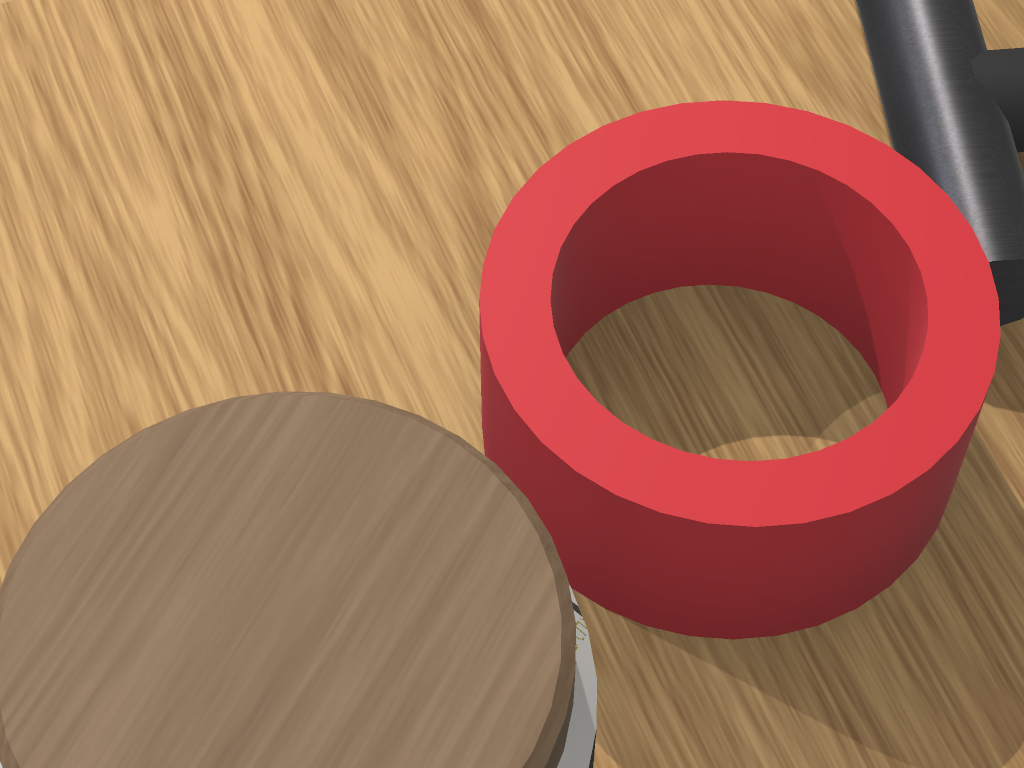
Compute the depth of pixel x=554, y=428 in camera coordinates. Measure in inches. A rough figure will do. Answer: 16 inches
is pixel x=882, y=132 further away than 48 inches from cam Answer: No
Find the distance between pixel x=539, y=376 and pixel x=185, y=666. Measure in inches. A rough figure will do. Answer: 6 inches
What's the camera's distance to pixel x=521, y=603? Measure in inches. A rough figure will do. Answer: 11 inches
